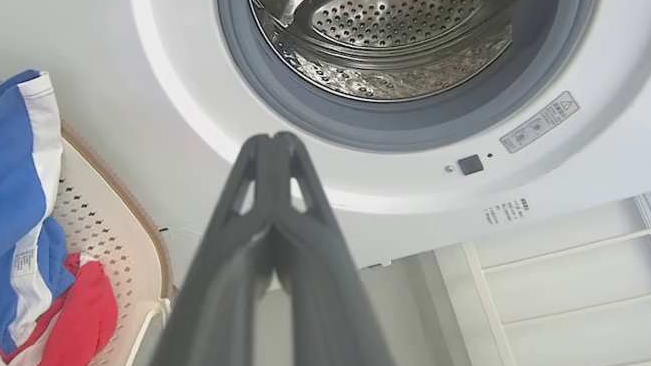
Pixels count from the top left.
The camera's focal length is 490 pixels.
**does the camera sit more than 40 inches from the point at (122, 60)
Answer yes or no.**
no

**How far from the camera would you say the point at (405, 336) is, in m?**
about 1.696 meters

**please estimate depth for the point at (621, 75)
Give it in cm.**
about 46.7 centimeters

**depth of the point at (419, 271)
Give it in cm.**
about 203.8 centimeters

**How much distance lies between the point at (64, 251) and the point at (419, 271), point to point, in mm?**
about 1684 millimeters

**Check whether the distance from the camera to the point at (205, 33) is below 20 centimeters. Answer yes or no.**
no

